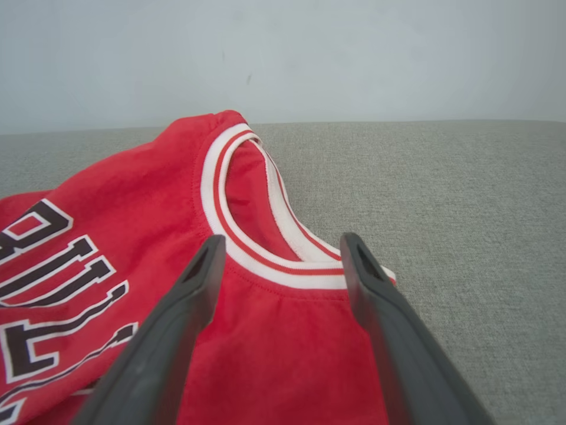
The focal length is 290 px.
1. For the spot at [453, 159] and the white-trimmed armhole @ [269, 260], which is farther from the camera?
Out of the spot at [453, 159] and the white-trimmed armhole @ [269, 260], the one further from the camera is the spot at [453, 159].
